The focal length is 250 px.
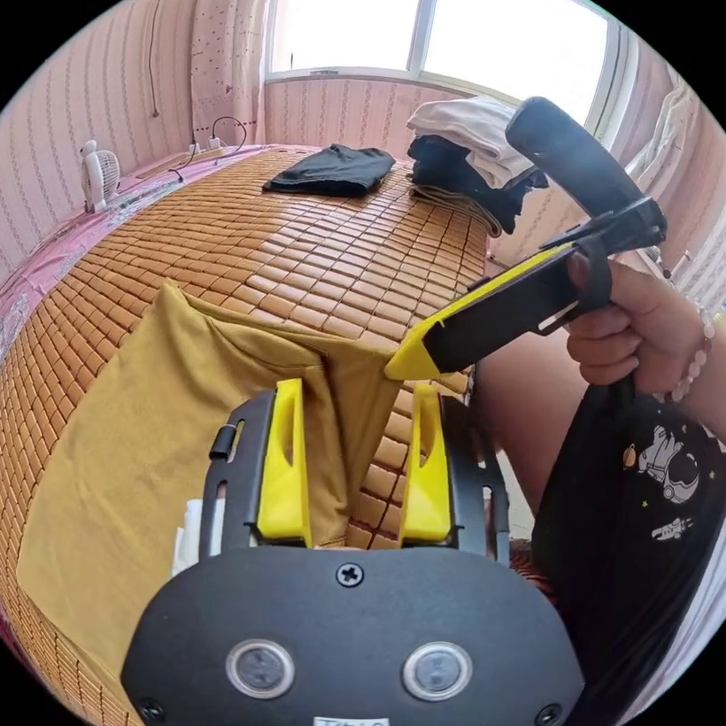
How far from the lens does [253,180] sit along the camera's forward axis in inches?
19.08

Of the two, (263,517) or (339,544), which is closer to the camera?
(263,517)

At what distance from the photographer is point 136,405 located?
16.6cm

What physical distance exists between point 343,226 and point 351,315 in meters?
0.198

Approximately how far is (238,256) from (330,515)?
12.72 inches

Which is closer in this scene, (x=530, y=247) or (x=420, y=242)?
(x=420, y=242)

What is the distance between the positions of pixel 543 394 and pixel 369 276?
0.226 m

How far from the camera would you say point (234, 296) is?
254 mm

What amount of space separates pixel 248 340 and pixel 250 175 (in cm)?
59.5

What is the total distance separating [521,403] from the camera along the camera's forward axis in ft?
0.691

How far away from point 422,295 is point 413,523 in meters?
0.262

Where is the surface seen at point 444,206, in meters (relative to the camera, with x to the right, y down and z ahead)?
(0.166, -0.322, 0.444)

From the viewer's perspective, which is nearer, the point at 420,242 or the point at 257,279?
the point at 257,279

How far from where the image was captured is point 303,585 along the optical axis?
1.53 inches

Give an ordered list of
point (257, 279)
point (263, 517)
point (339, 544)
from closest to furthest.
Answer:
1. point (263, 517)
2. point (339, 544)
3. point (257, 279)

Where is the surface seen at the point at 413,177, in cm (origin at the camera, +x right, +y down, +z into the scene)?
(10.9, -40.7, 45.8)

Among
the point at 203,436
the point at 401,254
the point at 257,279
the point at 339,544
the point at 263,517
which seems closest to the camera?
the point at 263,517

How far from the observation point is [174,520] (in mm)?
127

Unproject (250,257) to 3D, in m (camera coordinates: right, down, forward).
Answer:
(-0.148, -0.141, 0.296)

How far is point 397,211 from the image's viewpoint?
1.348 feet

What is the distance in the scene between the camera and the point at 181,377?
0.624 ft

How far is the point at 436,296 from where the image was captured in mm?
286

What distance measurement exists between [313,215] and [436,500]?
431 millimetres
